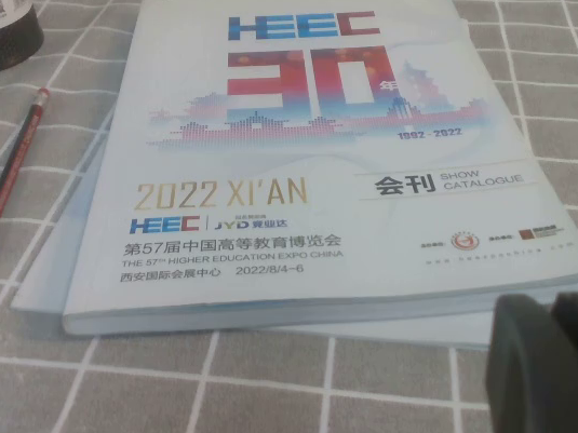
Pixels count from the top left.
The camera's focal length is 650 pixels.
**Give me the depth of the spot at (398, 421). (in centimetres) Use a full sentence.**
The spot at (398, 421) appears at a camera distance of 23.6 centimetres.

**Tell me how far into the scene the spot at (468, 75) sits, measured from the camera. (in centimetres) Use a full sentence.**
The distance from the camera to the spot at (468, 75) is 37.9 centimetres.

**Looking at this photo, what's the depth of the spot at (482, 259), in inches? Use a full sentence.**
The distance between the lens and the spot at (482, 259) is 10.7 inches.

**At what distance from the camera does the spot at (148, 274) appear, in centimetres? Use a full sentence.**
The z-distance from the camera to the spot at (148, 274) is 27.2 centimetres.

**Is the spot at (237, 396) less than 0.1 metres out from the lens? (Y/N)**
N.

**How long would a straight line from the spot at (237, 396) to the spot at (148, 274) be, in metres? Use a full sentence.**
The 3D distance between the spot at (237, 396) and the spot at (148, 274) comes to 0.064 metres.

